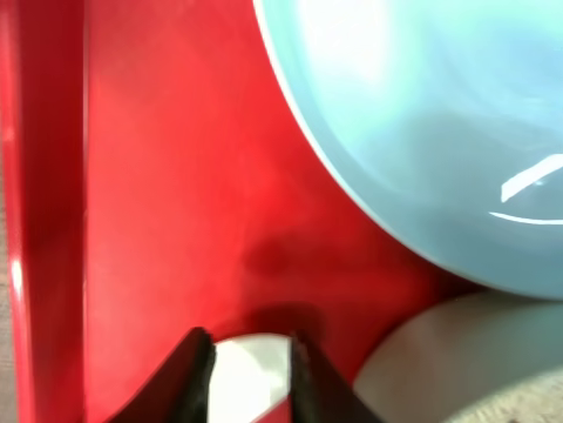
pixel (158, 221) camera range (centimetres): 11
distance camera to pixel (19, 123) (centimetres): 8
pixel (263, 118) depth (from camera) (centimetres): 11
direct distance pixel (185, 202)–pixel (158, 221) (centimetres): 1
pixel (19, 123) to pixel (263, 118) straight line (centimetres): 6
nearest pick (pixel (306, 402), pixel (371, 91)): pixel (306, 402)
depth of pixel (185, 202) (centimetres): 11
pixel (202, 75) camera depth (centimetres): 10
